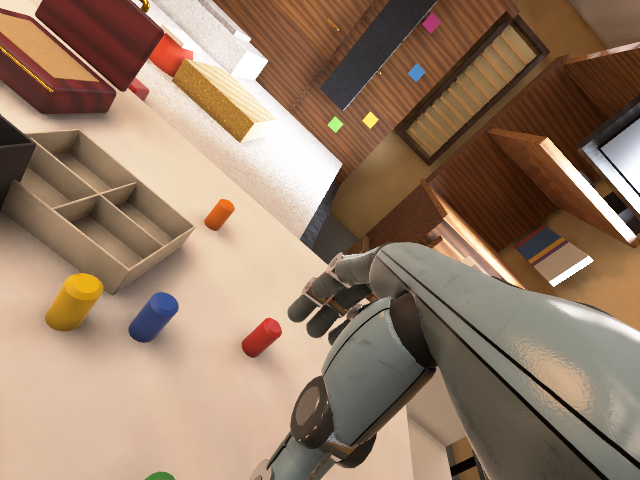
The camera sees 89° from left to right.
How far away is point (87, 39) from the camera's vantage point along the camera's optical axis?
551 mm

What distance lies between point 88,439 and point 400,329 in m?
0.297

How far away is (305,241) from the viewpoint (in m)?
1.704

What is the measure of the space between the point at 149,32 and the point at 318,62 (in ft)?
8.100

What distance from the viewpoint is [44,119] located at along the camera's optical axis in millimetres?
471

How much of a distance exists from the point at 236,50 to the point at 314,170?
1023 millimetres

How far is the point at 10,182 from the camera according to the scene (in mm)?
321

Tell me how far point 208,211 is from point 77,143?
0.214 m

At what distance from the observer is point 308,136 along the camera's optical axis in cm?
274.1

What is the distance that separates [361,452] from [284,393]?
0.354 metres

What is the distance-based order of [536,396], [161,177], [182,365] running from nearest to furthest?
[536,396] → [182,365] → [161,177]

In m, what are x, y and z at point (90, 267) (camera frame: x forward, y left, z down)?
(0.347, 0.245, 0.029)

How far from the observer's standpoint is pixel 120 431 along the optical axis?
280mm

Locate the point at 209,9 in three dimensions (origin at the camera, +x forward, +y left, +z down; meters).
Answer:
(2.271, 0.771, -1.609)

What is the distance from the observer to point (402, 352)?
3.89 inches

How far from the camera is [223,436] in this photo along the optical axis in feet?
1.109

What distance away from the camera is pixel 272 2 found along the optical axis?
8.617ft

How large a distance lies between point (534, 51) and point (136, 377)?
3491 mm

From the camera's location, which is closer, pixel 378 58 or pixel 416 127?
pixel 378 58

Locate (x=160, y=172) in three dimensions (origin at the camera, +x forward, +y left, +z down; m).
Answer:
(0.579, 0.284, -0.120)

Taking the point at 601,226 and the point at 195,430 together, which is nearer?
the point at 195,430

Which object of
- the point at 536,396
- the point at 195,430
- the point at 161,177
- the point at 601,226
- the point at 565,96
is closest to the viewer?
the point at 536,396
